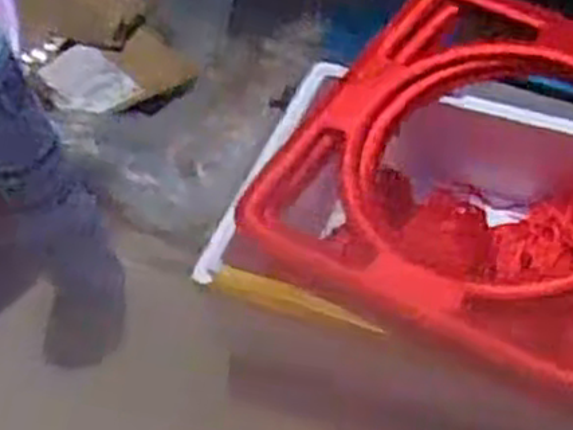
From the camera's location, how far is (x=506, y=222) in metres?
0.892

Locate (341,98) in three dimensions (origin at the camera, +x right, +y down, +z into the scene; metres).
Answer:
(0.050, -0.102, 0.850)

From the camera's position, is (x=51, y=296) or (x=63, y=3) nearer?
(x=51, y=296)

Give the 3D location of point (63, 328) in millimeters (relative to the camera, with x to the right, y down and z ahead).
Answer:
(-210, 110, 955)

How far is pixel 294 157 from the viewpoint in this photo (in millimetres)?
827

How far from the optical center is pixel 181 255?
0.988 m

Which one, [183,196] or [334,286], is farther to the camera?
[183,196]

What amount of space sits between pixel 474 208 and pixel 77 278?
39.6cm

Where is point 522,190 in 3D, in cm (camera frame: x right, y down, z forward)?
(22.3, -2.5, 88.3)

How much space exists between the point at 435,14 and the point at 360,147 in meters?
0.161

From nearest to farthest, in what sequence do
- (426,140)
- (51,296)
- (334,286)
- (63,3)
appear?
(334,286) → (426,140) → (51,296) → (63,3)

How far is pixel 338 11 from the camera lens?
3.955 ft

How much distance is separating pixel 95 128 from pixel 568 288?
493mm

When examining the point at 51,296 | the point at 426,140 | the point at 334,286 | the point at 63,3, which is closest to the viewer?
the point at 334,286

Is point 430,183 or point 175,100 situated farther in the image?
point 175,100

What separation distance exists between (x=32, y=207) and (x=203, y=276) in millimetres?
246

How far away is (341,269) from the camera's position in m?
0.743

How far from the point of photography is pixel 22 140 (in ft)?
2.697

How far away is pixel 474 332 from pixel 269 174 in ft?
0.751

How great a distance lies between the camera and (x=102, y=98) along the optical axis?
1.041m

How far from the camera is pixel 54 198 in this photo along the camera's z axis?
0.969 metres

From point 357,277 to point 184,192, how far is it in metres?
0.260

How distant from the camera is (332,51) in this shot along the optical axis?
123.9 centimetres
